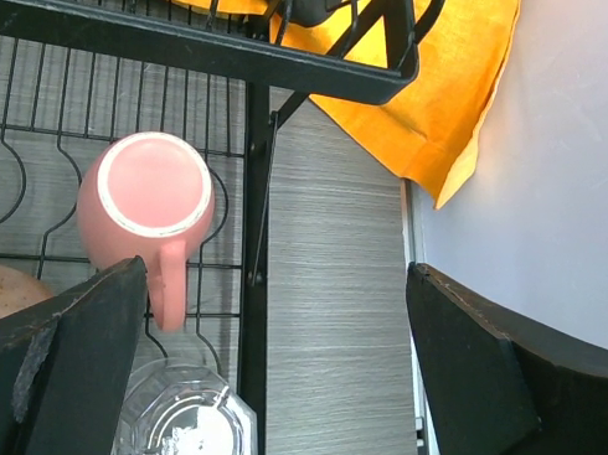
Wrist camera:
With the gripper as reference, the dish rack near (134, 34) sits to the left.
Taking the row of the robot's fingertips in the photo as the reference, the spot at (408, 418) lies below it.
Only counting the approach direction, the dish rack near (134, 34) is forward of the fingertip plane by 4.1 centimeters.
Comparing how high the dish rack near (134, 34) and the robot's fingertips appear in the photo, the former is higher.
